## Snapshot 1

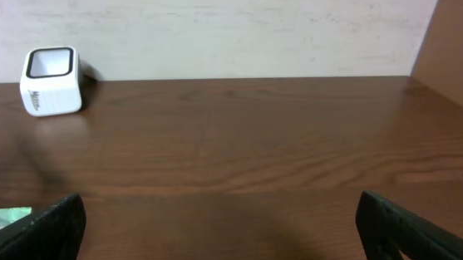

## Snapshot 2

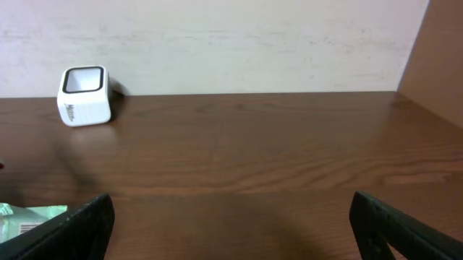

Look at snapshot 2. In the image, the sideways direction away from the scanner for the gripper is right.
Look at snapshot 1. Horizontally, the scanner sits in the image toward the left.
